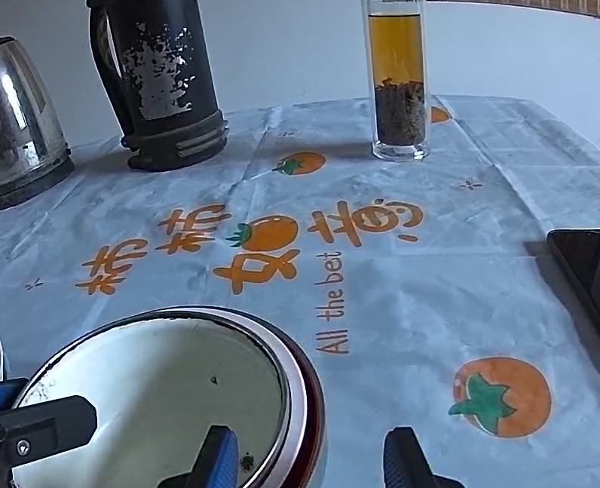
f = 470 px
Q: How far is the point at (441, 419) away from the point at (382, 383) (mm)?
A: 37 mm.
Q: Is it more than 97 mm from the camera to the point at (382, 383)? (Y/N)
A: Y.
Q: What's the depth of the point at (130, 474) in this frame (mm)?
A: 166 mm.
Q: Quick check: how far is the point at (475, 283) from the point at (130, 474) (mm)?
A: 232 mm.
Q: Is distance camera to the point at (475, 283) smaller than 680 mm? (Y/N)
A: Y.
